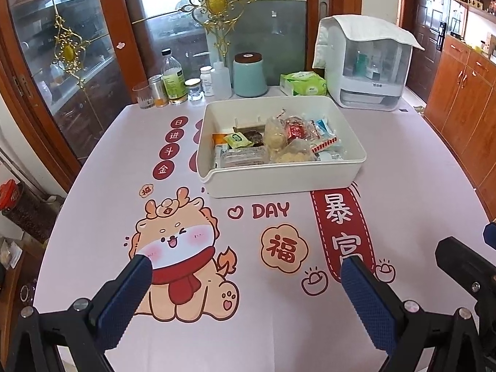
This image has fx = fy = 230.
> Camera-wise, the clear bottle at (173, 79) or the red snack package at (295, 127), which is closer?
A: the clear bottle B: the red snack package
B
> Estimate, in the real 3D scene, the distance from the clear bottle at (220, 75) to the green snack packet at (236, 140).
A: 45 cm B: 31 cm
B
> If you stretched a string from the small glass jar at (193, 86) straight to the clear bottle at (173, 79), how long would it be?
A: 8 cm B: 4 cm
A
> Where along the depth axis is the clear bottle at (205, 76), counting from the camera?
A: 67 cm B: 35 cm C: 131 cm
A
